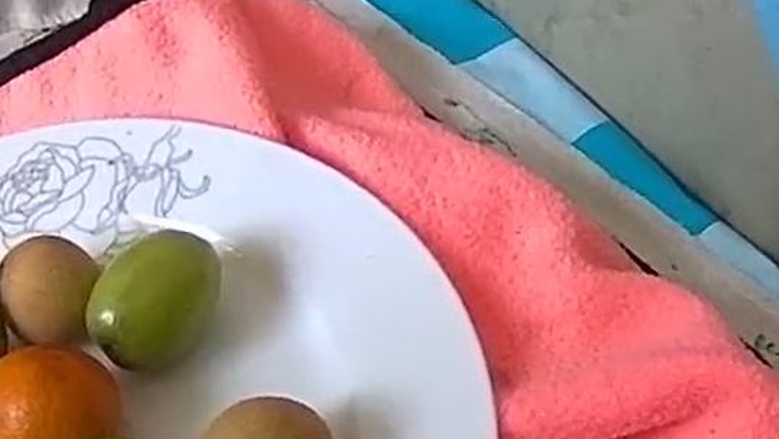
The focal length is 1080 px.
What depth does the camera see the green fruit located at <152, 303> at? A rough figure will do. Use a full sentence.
The camera is separated from the green fruit located at <152, 303> by 9 in.
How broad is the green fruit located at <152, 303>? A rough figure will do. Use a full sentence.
Edge to edge, the green fruit located at <152, 303> spans 1 in.
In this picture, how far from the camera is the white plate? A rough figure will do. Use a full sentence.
Looking through the camera, the white plate is about 10 in away.
